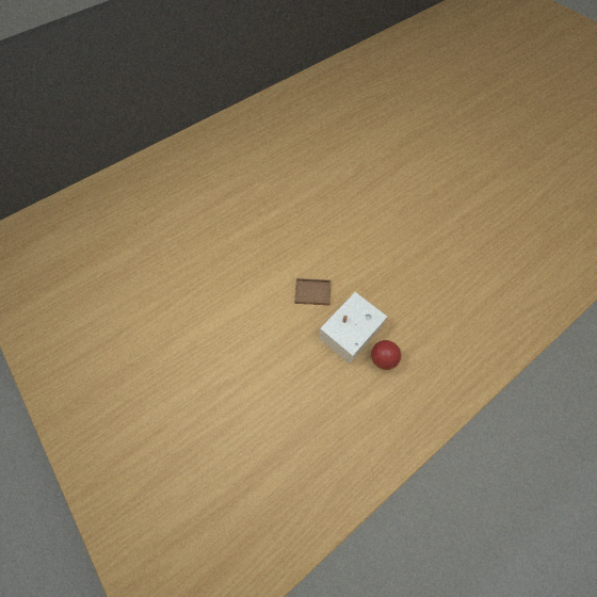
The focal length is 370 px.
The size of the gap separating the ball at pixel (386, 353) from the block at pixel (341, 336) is 15 mm.
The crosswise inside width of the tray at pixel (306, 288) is 52 mm.
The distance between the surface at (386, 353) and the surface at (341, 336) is 88 mm.
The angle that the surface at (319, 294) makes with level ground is 0 degrees.
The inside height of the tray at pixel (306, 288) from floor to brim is 9 mm.
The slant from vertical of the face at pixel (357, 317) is 90 degrees.
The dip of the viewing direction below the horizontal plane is 64 degrees.
